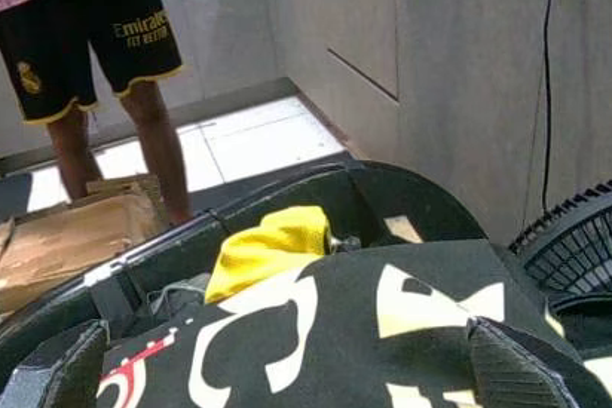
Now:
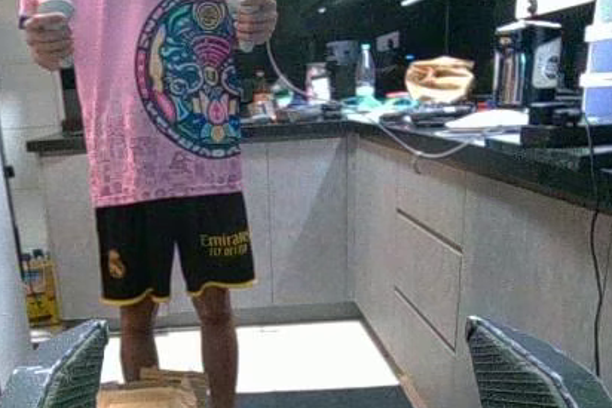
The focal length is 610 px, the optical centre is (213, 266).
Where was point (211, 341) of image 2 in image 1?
[152, 143]
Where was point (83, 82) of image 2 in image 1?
out of view
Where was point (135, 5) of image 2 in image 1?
out of view
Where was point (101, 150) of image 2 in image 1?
out of view
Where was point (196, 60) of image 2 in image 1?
out of view
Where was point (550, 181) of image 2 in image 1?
out of view
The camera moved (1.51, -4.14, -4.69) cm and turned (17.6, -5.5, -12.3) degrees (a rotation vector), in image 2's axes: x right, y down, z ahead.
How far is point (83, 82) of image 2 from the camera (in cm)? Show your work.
Same point in image 1: out of view, so can't triangulate
Estimated depth: about 127.8 cm
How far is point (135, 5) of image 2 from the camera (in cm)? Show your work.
Same point in image 1: out of view, so can't triangulate
Estimated depth: about 121.2 cm
